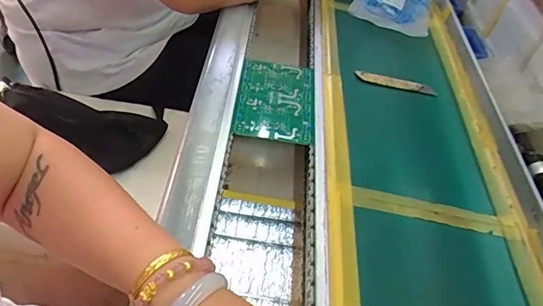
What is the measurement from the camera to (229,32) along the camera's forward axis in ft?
2.007

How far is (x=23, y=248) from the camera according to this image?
0.657 metres

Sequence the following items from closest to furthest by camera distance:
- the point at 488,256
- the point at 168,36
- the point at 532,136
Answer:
the point at 488,256, the point at 532,136, the point at 168,36

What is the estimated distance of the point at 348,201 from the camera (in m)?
0.425

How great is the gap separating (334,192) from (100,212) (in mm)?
221

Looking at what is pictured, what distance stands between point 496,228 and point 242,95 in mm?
302

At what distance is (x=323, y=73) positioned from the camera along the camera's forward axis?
0.573 meters

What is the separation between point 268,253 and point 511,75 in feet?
1.607

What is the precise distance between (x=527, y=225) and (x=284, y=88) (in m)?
0.295

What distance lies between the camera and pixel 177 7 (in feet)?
2.085

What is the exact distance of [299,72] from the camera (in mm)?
582

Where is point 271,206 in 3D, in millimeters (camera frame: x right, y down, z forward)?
(0, 65, 541)

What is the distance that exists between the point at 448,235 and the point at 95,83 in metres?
0.631

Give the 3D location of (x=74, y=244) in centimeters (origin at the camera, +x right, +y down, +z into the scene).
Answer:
(-14.6, 6.8, 32.1)

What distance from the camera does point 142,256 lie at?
0.297m

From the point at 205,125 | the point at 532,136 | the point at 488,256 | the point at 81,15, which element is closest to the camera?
the point at 488,256

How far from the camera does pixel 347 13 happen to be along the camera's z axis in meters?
0.671

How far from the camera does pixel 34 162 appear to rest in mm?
339

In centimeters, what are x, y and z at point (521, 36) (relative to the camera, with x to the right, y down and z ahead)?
(40.8, -19.2, 74.6)

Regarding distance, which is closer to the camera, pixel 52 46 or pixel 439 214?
pixel 439 214

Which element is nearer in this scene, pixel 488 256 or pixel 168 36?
pixel 488 256

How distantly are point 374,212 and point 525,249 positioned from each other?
0.448 ft

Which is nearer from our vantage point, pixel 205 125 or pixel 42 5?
pixel 205 125
